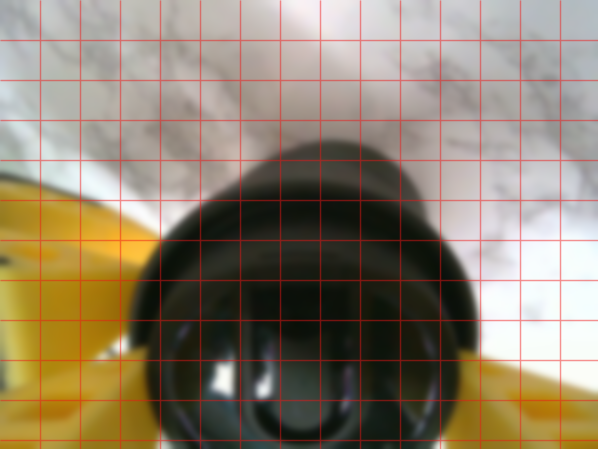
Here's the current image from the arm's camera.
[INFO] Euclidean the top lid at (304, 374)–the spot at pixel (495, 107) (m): 0.13
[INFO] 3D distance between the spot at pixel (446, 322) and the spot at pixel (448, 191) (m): 0.10
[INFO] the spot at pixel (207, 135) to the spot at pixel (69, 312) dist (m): 0.12
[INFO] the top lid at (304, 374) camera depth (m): 0.08
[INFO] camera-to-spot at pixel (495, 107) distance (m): 0.15
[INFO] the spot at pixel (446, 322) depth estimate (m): 0.07
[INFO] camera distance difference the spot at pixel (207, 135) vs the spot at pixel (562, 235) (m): 0.03
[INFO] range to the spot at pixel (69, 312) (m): 0.09
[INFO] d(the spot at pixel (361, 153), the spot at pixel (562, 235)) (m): 0.09
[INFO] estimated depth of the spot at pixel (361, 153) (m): 0.16
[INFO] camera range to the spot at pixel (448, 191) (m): 0.16
